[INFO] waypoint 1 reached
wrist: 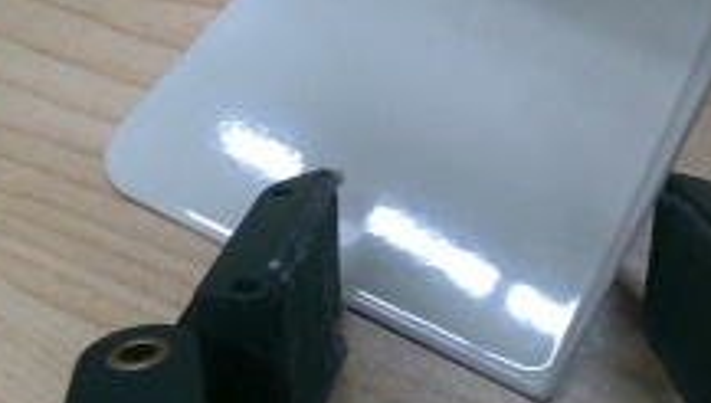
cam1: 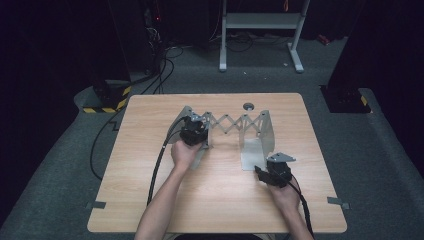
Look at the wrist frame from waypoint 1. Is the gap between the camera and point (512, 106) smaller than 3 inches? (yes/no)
No
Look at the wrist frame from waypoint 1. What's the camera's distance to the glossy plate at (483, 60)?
5.2 inches
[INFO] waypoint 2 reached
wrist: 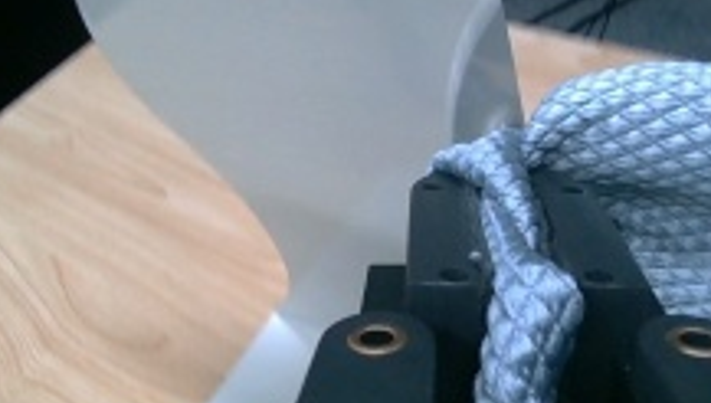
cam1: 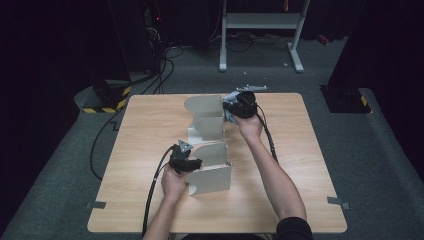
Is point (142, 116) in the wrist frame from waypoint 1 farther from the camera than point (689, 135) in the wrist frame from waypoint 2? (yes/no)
Yes
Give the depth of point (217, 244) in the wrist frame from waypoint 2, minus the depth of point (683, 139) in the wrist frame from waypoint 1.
8.8 inches
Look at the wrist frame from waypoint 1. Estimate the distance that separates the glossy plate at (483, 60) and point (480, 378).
2.3 inches
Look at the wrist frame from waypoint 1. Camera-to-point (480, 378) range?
4.0 inches
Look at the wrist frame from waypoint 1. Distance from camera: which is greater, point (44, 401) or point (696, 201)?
Point (44, 401)
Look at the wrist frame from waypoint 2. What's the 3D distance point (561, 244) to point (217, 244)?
10.7 inches
